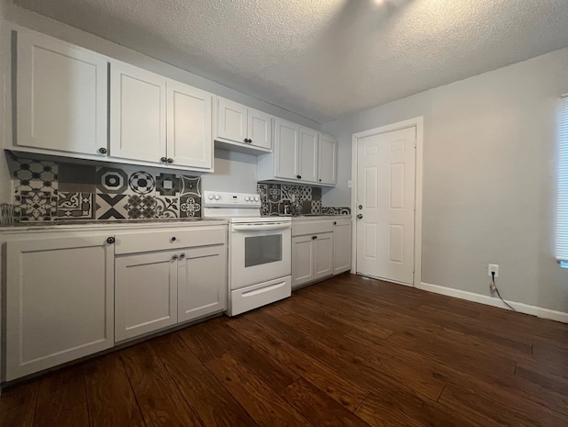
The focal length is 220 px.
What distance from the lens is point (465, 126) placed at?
2332 mm

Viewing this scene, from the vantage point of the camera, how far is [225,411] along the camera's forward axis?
41.2 inches

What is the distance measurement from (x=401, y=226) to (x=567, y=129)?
1.57 meters

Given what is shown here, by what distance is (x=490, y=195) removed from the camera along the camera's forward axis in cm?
220

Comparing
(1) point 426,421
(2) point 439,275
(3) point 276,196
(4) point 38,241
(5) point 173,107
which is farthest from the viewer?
(3) point 276,196

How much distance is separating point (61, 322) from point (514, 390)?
96.6 inches

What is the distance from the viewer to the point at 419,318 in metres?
1.93

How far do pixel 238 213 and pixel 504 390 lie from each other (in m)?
2.41

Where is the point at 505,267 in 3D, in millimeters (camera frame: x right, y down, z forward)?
(2110, 513, 2122)

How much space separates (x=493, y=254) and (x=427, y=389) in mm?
1750

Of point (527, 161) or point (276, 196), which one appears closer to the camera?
point (527, 161)

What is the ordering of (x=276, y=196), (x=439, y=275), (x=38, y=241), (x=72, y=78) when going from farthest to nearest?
(x=276, y=196)
(x=439, y=275)
(x=72, y=78)
(x=38, y=241)

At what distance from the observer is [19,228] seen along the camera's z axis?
116cm

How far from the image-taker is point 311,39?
182 centimetres

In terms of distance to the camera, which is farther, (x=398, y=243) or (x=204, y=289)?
(x=398, y=243)

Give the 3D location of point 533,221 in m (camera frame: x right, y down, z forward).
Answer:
(2.24, 0.07, 1.99)

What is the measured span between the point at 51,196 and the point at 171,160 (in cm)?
83

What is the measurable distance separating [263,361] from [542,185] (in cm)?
271

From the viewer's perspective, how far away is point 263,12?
1.57 meters

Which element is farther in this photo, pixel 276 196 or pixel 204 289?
pixel 276 196

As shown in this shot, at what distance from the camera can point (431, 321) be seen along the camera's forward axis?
1869mm

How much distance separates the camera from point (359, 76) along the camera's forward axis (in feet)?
7.68

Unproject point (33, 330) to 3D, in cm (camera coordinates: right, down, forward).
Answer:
(-132, 61, 121)
